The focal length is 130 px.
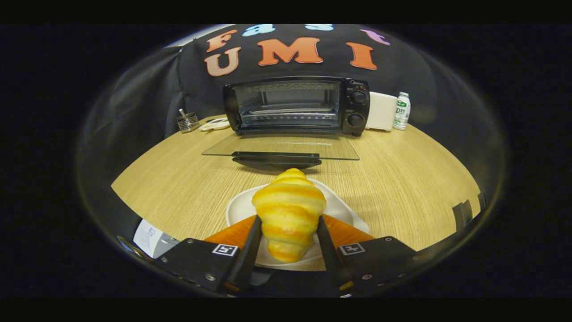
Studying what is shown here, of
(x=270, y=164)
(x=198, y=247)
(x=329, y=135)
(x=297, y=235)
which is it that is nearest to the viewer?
(x=198, y=247)

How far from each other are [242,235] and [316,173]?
17.5 centimetres

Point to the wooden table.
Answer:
[401, 179]

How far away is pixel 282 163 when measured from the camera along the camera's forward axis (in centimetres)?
21.5

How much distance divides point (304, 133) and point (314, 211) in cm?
29.5

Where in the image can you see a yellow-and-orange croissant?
(289, 209)

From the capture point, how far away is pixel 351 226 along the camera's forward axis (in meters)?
0.099

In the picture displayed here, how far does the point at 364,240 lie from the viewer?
0.070 m

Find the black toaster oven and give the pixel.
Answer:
[296,105]

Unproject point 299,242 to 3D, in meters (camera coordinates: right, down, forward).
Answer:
(0.026, 0.058, 0.107)

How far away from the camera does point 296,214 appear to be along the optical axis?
0.114m

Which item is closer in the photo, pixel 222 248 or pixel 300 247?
pixel 222 248

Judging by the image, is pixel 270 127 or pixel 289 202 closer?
pixel 289 202

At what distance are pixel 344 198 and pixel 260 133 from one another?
1.059 ft

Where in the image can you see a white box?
(380, 110)

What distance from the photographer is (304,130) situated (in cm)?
34.8

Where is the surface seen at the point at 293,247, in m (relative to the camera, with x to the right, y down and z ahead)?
(0.021, 0.064, 0.108)

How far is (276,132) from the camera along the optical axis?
376 mm

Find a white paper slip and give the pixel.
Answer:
[148, 237]

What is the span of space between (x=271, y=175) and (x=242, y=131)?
0.249 meters

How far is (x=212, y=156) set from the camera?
0.317m

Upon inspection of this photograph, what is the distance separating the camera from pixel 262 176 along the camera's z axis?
23.7 cm

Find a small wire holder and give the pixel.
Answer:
(188, 120)
